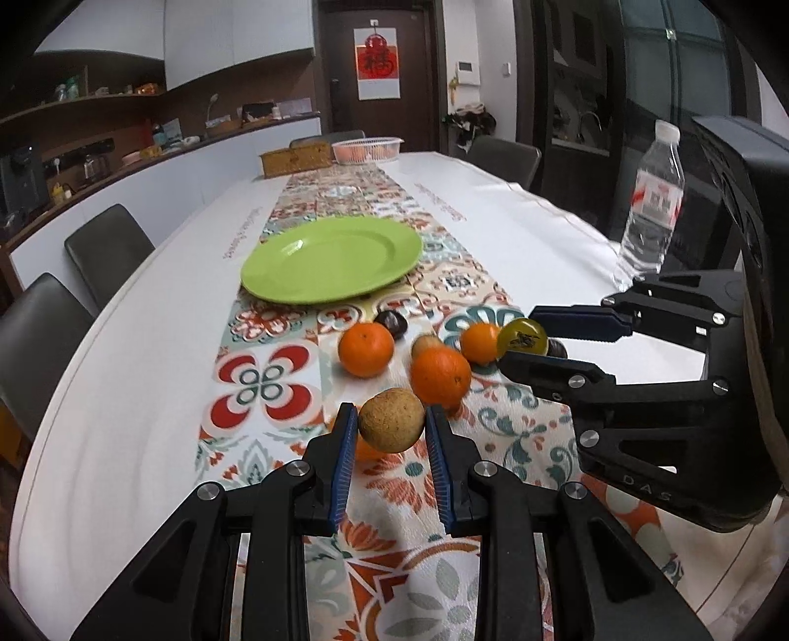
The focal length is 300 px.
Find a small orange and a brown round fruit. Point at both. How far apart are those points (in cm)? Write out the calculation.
Small orange: pixel (365, 348), depth: about 20.7 cm
Brown round fruit: pixel (393, 417), depth: about 12.1 cm
Offset in the image plane: about 3.1 cm
Depth offset = 20.7 - 12.1 = 8.6 cm
Distance = sqrt(offset in the image plane^2 + depth offset^2) = sqrt(3.1^2 + 8.6^2) = 9.1 cm
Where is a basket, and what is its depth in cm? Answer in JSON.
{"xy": [363, 150], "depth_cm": 89.9}
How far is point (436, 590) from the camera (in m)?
0.111
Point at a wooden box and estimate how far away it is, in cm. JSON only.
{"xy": [310, 157], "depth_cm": 92.4}
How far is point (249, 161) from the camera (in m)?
1.605
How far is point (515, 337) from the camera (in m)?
0.150
